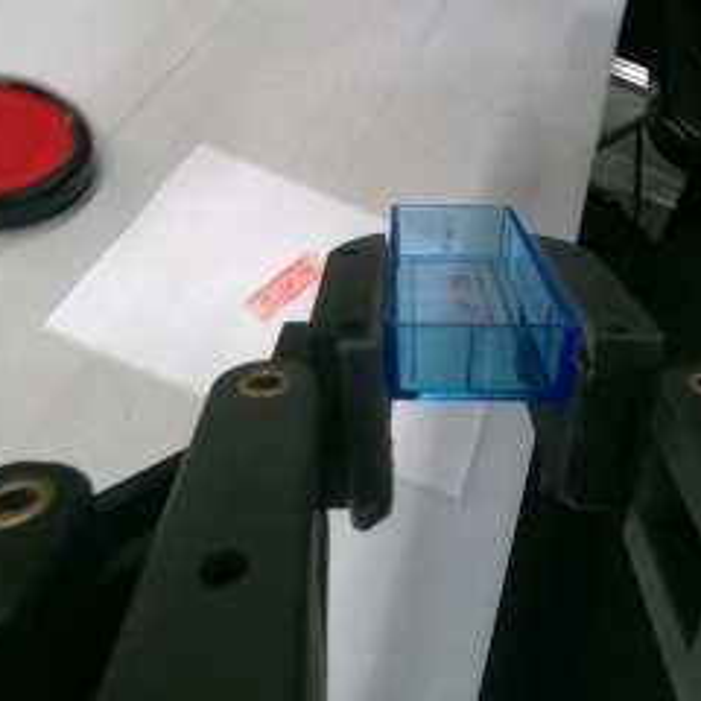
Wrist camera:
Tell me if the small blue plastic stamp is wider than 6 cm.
no

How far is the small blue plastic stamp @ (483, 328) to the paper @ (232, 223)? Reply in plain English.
Somewhere around 18.7 cm.

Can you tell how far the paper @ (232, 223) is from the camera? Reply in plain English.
Close to 24.9 cm.

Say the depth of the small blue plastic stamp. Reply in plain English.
8.7 cm, roughly.

